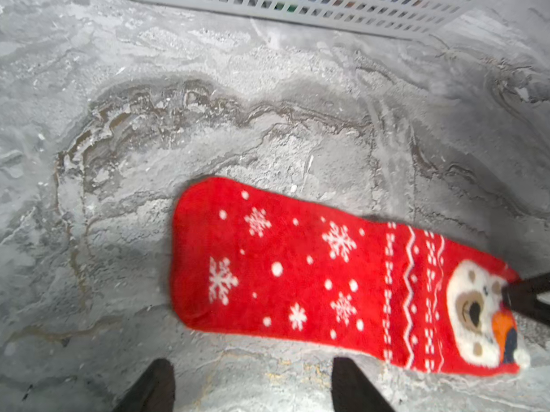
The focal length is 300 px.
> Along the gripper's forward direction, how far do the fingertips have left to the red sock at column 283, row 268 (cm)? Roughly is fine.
8
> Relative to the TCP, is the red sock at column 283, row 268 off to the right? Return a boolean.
True
